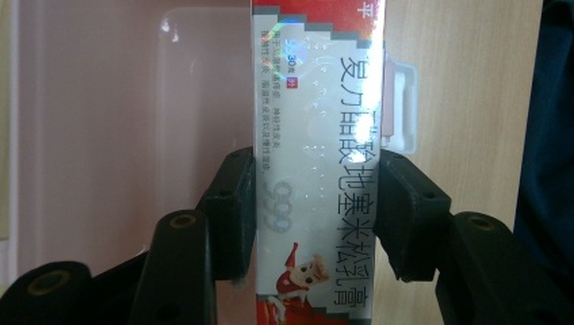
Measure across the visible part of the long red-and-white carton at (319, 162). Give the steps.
Actual size ≈ 3.9 cm
Edges: (255, 162), (378, 162)
Apparent size = 378 − 255 = 123 px
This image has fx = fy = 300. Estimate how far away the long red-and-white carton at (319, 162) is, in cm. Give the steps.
Distance = focal length × actual size ÷ apparent size = 300 × 3.9 ÷ 123 = 9.5 cm
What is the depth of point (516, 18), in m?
0.251
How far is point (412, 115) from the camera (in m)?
0.158
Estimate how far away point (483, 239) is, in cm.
6.4
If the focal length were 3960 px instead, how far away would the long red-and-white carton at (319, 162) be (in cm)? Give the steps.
Distance = focal length × actual size ÷ apparent size = 3960 × 3.9 ÷ 123 = 125.6 cm
